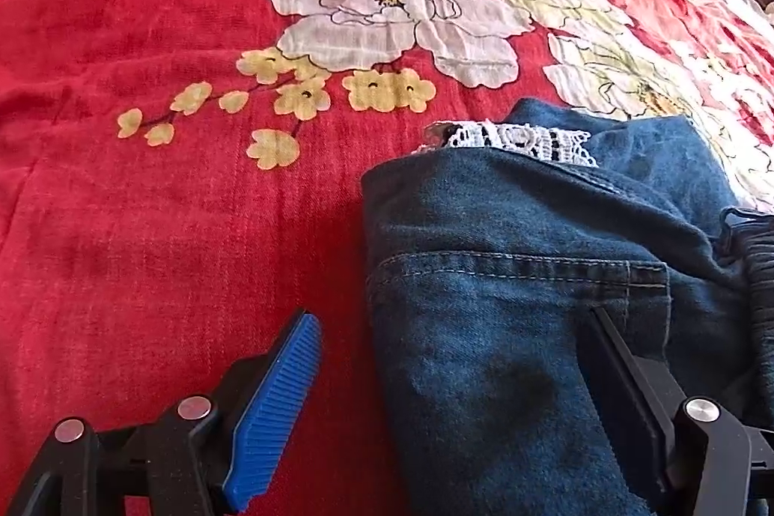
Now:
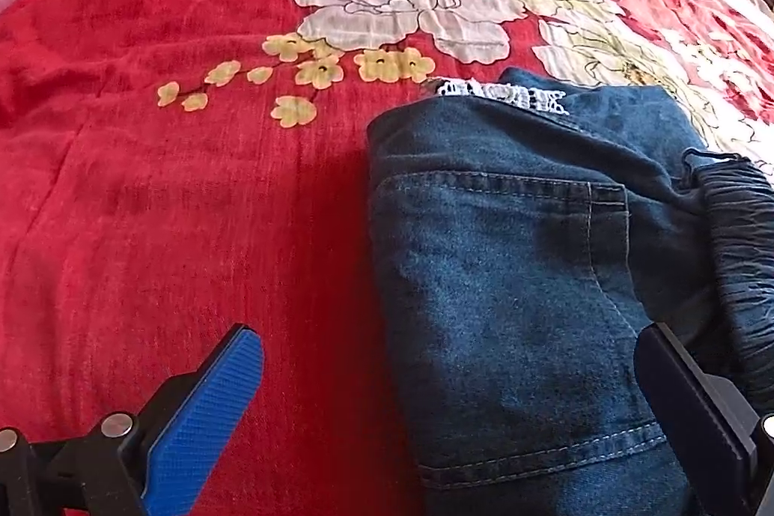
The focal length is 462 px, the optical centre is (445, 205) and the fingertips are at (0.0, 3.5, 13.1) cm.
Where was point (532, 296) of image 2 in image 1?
[566, 406]
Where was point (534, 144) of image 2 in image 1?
[562, 209]
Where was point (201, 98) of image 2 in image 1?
[167, 130]
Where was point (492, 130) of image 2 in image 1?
[514, 193]
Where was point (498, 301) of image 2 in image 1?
[528, 415]
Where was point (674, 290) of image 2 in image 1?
[711, 379]
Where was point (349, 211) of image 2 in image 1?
[342, 285]
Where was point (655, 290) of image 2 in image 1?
[692, 379]
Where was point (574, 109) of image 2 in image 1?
[598, 153]
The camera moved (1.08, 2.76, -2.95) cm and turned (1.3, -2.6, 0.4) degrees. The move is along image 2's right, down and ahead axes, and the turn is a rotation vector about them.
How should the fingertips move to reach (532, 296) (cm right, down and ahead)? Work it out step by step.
In image 1: (566, 406)
Lens distortion: too large to triangulate
Depth ~ 13.9 cm
Right of the camera = (x - centre x) * depth / focal length = (532 - 445) * 13.9 / 462 = 2.6 cm
Down from the camera = (y - centre y) * depth / focal length = (296 - 205) * 13.9 / 462 = 2.7 cm
From the fingertips = (right, down, depth) - fingertips = (2.6, 2.7, 13.9) - (0.0, 3.5, 13.1) = (2.6, -0.8, 0.8) cm
Between the fingers? maybe
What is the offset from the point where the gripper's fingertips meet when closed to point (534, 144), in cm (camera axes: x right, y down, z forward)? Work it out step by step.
In image 1: (562, 209)
Lens distortion: small
Without the rotation = (562, 209) rotated by (-1.3, 2.6, -0.4) degrees = (585, 219)
Parallax in y = 219 - 144 = 75 px
Pixels from centre = 219 - 205 = 14 px
Depth = (focal length * move down - pixels from centre * move ahead) / parallax = (462 * 2.76 - 14 * (-2.95)) / 75 = (1275.12 - (-41.3)) / 75 = 1316.42 / 75 = 17.6 cm
Right of the camera = (x - centre x) * depth / focal length = (534 - 445) * 17.6 / 462 = 3.4 cm
Down from the camera = (y - centre y) * depth / focal length = (144 - 205) * 17.6 / 462 = -2.3 cm
From the fingertips = (right, down, depth) - fingertips = (3.4, -2.3, 17.6) - (0.0, 3.5, 13.1) = (3.4, -5.8, 4.5) cm
Between the fingers? no
